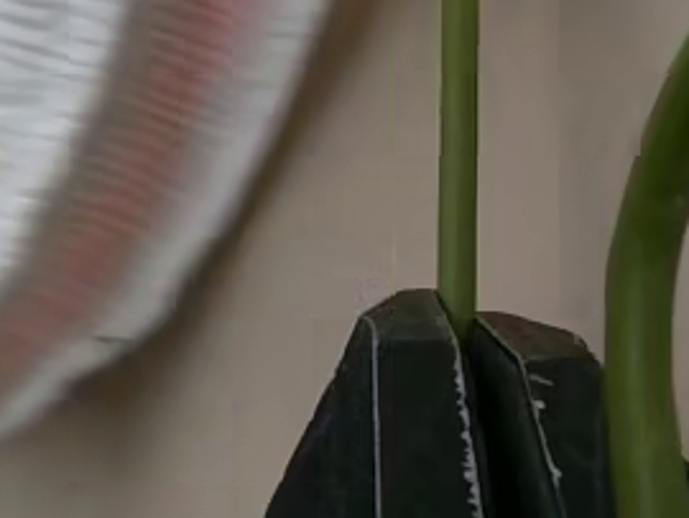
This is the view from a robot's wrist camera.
depth reading for the point at <516, 361>: 7 centimeters
depth reading for the point at <241, 325>: 17 centimeters
depth reading for the point at <447, 281>: 9 centimeters
depth reading for the point at <289, 172>: 17 centimeters
depth reading for the point at <580, 475>: 6 centimeters
depth reading for the point at <585, 378>: 7 centimeters
